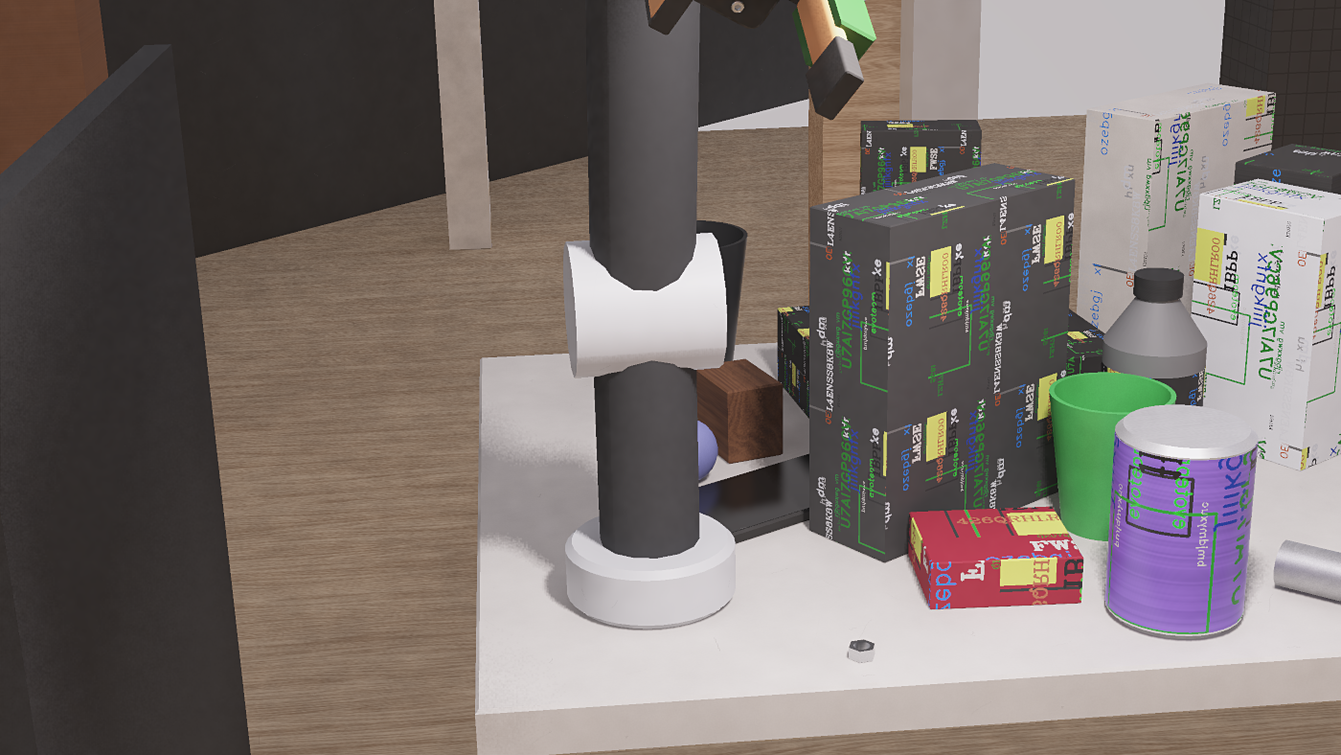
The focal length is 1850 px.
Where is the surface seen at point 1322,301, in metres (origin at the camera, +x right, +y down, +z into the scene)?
(0.414, -0.048, 1.178)

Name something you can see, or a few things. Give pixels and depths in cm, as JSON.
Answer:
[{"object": "block", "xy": [741, 410], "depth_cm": 123.8}, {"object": "box", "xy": [1273, 314], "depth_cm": 120.2}]

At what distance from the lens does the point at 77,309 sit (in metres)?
1.04

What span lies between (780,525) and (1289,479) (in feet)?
1.11

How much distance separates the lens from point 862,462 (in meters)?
1.09

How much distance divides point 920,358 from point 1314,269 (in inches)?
11.26

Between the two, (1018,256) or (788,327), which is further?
(788,327)

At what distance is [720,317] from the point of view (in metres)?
0.98

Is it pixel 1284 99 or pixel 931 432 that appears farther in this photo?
pixel 1284 99

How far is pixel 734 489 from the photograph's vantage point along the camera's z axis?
1.19 m

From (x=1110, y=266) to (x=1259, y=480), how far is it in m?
0.24

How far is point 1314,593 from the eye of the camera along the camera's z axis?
1.03 m

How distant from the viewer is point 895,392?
1.06 meters

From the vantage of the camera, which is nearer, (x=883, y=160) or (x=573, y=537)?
(x=573, y=537)

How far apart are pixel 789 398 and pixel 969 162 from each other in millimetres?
227

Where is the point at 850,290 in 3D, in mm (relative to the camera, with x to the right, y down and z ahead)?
(103, -50, 1063)

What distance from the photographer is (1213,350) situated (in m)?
1.25

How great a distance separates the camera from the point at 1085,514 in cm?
111.4
